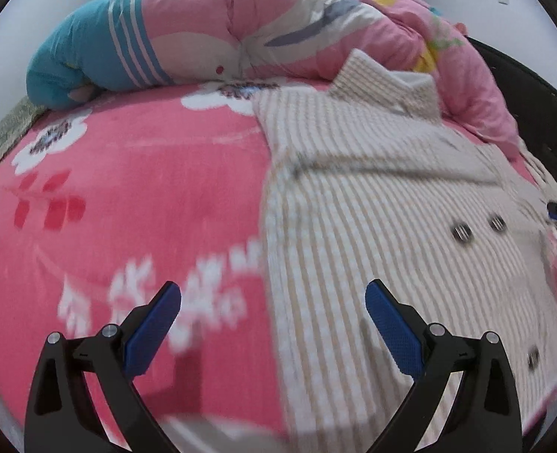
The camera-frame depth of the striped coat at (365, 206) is nineteen centimetres.
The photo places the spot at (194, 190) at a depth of twenty centimetres.
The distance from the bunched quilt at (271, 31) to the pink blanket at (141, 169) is thirty-eight centimetres.
